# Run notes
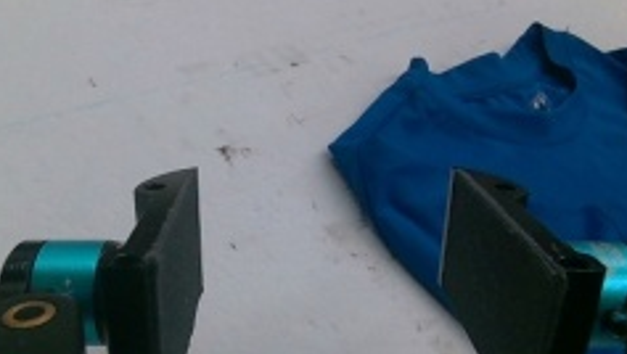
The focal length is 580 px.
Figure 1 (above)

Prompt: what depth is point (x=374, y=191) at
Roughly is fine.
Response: 21 centimeters

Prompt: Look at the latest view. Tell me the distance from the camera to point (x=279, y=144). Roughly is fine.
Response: 23 centimeters

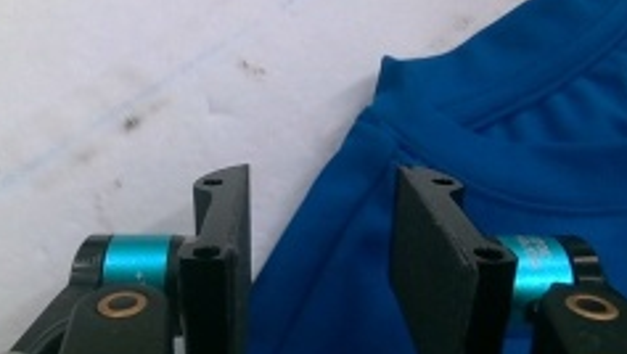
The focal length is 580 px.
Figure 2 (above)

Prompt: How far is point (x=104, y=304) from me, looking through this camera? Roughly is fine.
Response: 7 centimeters

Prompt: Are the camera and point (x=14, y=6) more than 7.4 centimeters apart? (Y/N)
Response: Y

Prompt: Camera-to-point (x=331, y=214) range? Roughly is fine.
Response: 11 centimeters

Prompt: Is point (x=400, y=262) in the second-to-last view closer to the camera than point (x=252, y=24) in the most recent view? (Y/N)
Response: N

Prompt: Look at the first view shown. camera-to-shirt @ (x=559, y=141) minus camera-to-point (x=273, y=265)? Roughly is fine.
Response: 11 centimeters

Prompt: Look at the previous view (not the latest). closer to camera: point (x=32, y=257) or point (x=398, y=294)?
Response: point (x=32, y=257)

